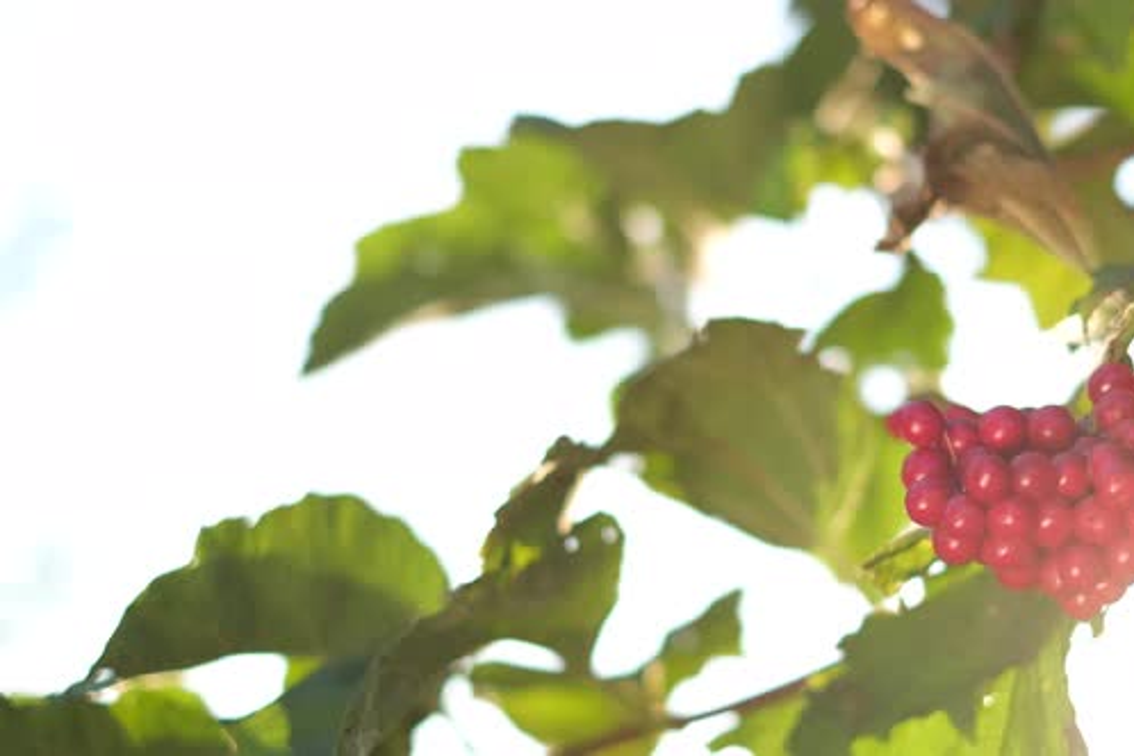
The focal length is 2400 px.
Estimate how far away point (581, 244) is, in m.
0.782
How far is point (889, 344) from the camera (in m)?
0.679
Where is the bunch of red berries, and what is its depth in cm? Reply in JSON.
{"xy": [1066, 486], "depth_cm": 47.9}
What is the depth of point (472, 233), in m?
0.746
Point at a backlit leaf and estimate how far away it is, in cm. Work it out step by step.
Location: (281, 590)
Edge pixels: (108, 641), (431, 554)
Span in pixels = sqrt((431 - 108)^2 + (641 - 554)^2) = 335 px
True span ≈ 7.6 cm
Distance = focal length * true span / span in pixels = 2400 * 7.6 / 335 = 54.4 cm
